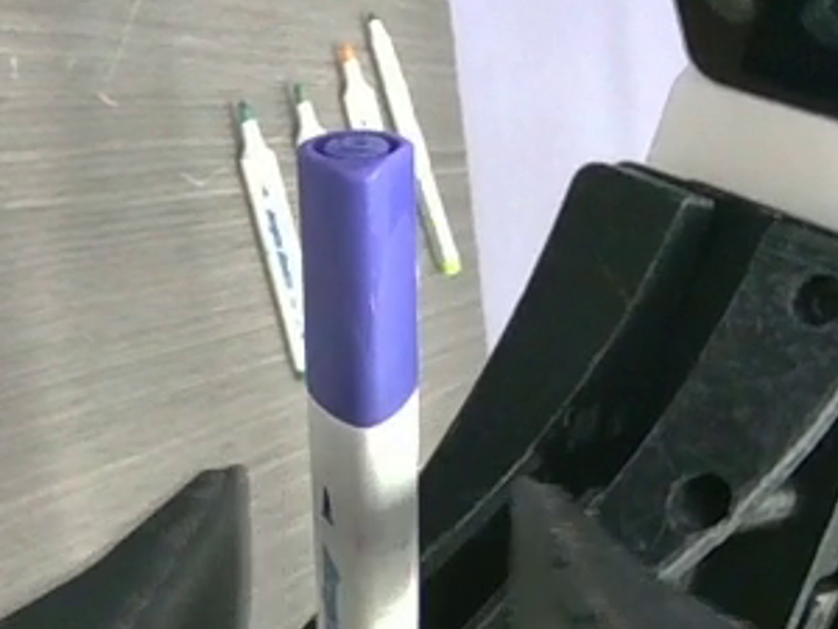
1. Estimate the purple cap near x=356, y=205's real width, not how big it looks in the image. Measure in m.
0.012m
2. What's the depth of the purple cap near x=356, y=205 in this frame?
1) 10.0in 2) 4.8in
2)
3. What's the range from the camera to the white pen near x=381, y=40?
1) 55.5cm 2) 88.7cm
1)
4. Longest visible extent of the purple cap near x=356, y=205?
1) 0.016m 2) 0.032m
2)
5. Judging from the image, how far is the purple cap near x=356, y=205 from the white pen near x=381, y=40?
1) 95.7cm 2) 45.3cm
2)
